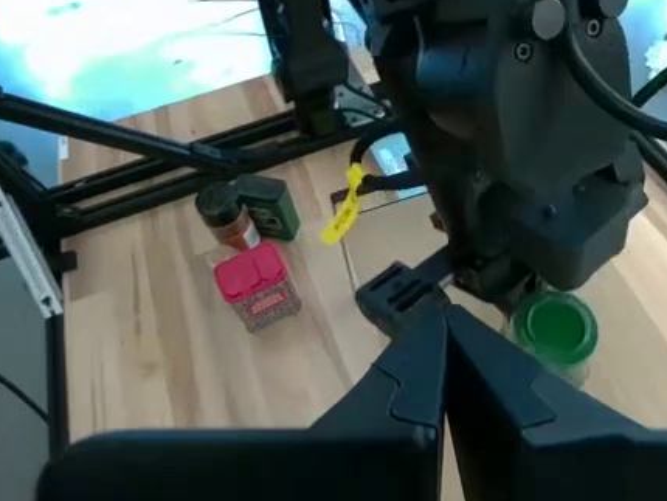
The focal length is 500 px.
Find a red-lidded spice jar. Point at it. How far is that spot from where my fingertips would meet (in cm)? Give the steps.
Where the fingertips would meet: pixel (444, 323), depth ≈ 10.9 cm
Red-lidded spice jar: pixel (256, 289), depth ≈ 48.3 cm
Ahead = object depth − fingertip depth = 48.3 − 10.9 = 37.4 cm
Right of the fingertips ≈ -14.4 cm
Down from the fingertips ≈ 3.1 cm
Total distance = √(ahead² + right² + down²) = √(37.4² + (-14.4)² + 3.1²) = 40.2 cm
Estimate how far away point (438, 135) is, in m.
0.247
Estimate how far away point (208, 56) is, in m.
2.117
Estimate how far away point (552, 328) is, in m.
0.304
